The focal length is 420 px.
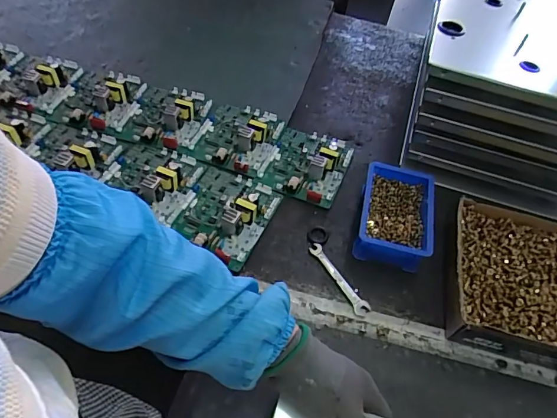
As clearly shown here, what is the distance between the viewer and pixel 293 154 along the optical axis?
0.729 meters

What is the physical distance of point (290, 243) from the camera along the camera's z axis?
617 mm

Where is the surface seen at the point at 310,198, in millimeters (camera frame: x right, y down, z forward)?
(50, -16, 662)

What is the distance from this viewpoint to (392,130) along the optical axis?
2.693 ft

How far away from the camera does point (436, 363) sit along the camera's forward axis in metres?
0.535

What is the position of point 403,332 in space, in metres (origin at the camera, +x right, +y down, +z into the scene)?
(0.163, 0.161, 0.556)

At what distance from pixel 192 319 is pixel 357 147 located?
0.521 meters

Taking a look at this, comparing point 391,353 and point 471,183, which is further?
point 471,183

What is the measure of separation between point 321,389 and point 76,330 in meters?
0.216

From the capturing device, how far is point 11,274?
0.234 metres

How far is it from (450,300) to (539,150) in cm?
28.7

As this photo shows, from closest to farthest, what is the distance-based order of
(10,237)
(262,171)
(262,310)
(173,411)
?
(10,237)
(262,310)
(173,411)
(262,171)

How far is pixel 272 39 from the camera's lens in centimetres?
96.4

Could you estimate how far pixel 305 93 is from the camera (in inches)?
33.39

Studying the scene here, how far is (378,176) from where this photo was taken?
0.664 m

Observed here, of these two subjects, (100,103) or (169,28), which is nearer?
(100,103)

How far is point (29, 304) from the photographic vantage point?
269mm

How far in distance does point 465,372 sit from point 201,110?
58.2cm

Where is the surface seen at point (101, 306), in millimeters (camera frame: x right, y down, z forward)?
(-131, 72, 314)

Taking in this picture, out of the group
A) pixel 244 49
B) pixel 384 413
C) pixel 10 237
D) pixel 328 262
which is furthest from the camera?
pixel 244 49

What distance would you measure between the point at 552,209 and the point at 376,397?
504mm

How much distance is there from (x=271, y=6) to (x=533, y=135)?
0.648 metres
